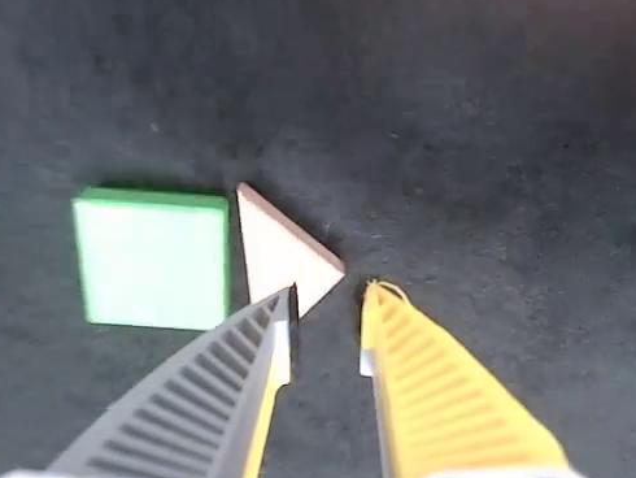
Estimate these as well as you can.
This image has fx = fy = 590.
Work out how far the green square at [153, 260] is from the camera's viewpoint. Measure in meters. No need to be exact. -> It's 0.15 m away.
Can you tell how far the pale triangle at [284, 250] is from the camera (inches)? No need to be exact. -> That's 6 in.
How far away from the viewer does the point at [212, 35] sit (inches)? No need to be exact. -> Its depth is about 5 in.
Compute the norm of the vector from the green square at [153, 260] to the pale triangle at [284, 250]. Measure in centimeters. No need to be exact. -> Somewhere around 3 cm.
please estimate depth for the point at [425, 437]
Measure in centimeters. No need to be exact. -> Its depth is about 9 cm.
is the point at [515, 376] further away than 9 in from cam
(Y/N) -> N
